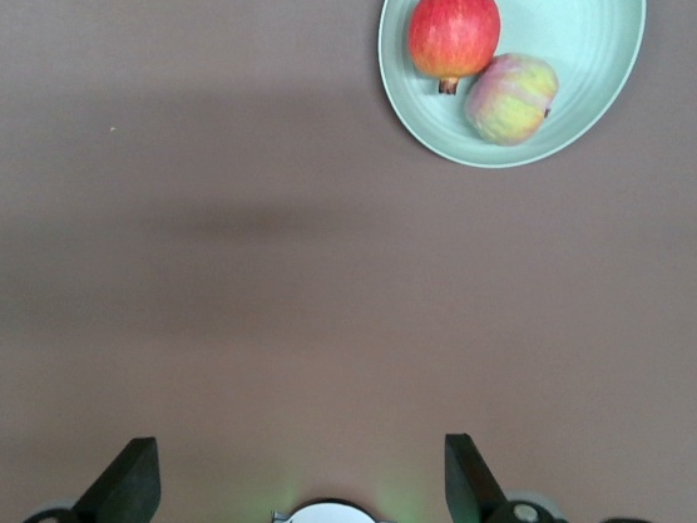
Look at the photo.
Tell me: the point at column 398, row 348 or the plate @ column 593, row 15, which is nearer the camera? plate @ column 593, row 15
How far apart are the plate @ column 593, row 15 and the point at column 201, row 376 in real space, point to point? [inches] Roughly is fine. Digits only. 23
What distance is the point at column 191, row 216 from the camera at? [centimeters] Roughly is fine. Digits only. 53
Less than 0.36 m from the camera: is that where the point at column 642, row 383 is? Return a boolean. false
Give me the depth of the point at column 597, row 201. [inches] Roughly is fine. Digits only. 20
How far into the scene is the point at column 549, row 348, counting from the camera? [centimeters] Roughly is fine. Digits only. 58
